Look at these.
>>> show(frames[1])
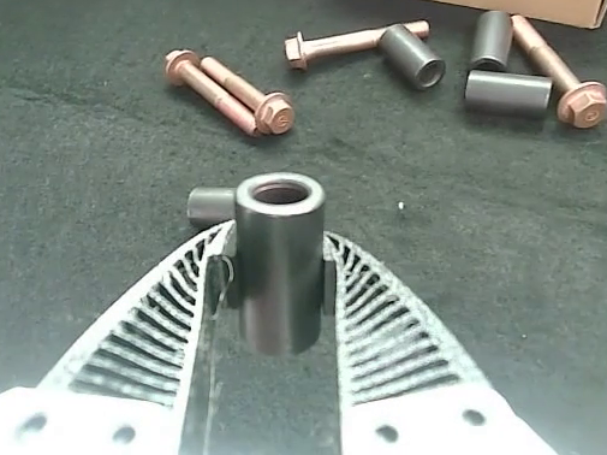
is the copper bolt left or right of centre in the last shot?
right
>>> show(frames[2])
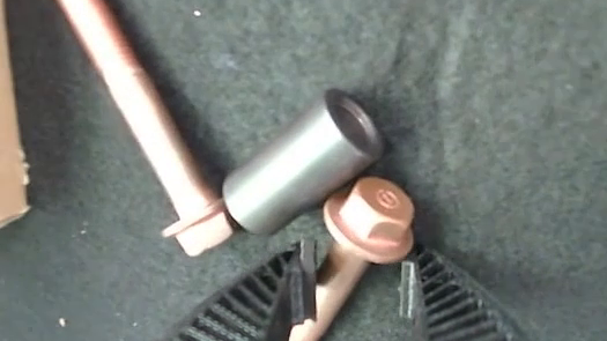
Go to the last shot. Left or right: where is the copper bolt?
left
